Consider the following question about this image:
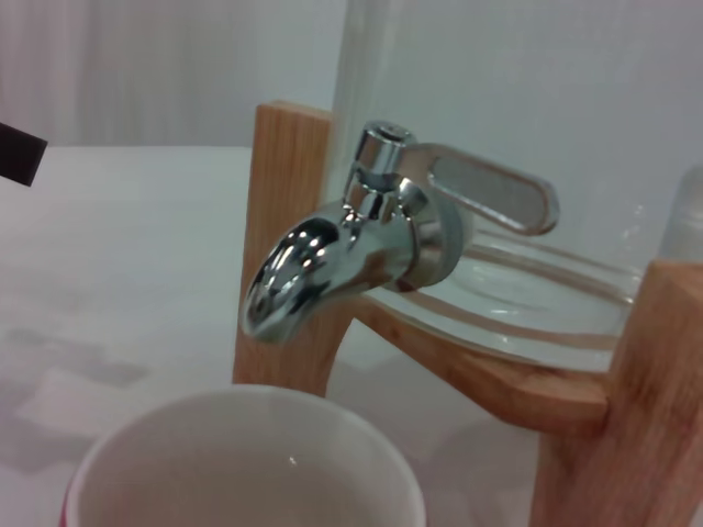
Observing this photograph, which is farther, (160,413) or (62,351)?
(62,351)

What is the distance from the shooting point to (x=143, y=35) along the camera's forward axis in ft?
2.371

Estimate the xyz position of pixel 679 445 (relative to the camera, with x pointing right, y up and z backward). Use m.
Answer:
(0.079, -0.044, -0.165)

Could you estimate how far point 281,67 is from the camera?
64.5 centimetres

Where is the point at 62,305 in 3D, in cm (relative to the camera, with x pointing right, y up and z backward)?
(-17.7, -2.3, -40.0)

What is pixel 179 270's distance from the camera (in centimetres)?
46.7

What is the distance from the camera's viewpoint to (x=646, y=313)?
172 millimetres

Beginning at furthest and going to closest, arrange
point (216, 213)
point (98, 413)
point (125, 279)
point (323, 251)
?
point (216, 213) → point (125, 279) → point (98, 413) → point (323, 251)

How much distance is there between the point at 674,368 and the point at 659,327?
0.42 inches

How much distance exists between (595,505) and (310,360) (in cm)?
11.9

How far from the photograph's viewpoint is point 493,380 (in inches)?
7.81

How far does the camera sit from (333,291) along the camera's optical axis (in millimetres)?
177

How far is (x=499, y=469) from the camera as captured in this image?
1.110 feet

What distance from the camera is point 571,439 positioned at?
0.194 metres

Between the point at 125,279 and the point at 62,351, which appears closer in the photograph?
the point at 62,351

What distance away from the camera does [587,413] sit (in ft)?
0.610

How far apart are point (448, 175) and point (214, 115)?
56.5cm

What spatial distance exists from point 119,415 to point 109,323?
87 mm

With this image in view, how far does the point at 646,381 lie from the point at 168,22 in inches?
25.72

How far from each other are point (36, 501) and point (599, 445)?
0.711 feet

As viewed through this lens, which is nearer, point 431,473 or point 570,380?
point 570,380

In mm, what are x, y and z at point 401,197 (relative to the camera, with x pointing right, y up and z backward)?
(12, 20, -184)

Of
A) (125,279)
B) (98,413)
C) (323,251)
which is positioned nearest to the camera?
(323,251)
